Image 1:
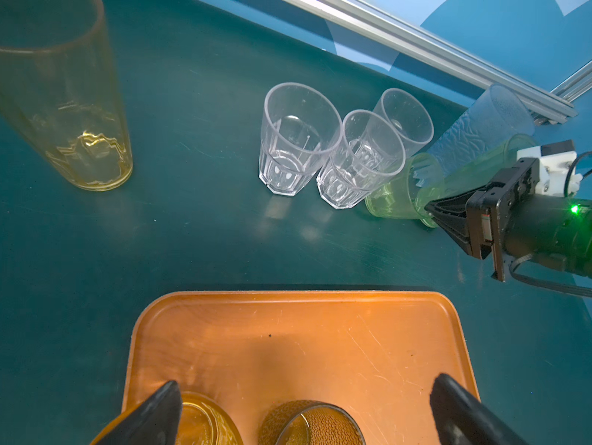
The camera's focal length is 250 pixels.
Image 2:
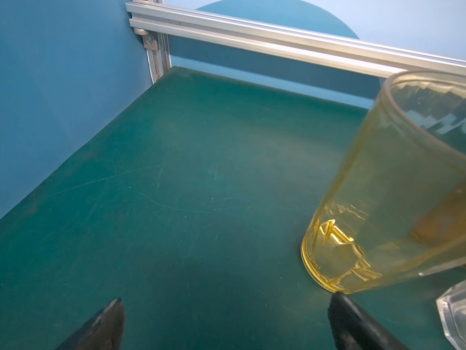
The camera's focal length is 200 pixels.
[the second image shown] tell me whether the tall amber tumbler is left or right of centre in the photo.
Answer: right
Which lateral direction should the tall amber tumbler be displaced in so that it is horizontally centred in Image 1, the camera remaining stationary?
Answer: right
